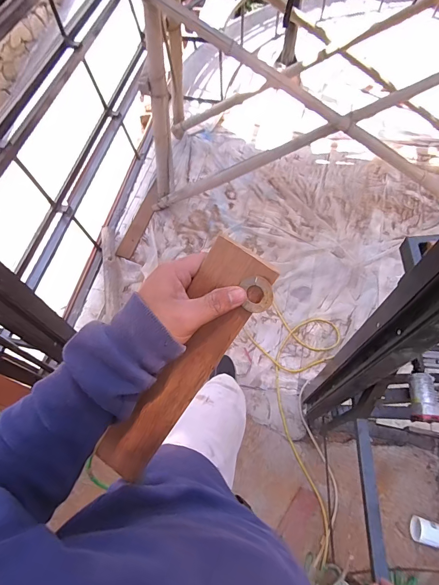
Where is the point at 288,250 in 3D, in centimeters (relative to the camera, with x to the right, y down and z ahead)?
(33.7, -20.8, 165.5)

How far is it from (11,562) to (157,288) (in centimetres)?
20.5

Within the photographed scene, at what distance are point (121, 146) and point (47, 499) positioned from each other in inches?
72.65

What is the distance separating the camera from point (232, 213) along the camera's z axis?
1.782 metres

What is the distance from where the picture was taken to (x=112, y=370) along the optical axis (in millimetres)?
290

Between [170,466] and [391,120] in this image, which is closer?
[170,466]

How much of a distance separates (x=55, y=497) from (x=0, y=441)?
2.85 inches

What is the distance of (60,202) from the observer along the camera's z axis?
1439 mm

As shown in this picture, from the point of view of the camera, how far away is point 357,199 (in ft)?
5.882

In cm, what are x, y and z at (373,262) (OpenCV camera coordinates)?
(72.8, -14.1, 159.2)

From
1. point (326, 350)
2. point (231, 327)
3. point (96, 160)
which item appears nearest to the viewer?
point (231, 327)

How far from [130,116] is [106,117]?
2.313 feet

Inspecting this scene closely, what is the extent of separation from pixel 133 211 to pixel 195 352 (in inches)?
62.10

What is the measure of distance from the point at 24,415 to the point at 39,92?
4.638 feet

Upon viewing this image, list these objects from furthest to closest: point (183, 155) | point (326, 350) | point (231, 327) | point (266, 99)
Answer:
point (266, 99), point (183, 155), point (326, 350), point (231, 327)

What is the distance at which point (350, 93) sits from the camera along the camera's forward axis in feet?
7.465

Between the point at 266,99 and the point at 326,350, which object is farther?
the point at 266,99

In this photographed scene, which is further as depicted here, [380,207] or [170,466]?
[380,207]

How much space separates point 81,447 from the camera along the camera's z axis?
31.2 centimetres

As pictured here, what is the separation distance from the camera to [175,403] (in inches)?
14.62

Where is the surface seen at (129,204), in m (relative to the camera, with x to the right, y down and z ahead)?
(-0.479, -0.469, 1.795)

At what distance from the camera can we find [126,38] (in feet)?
6.754

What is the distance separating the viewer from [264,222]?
177.4cm
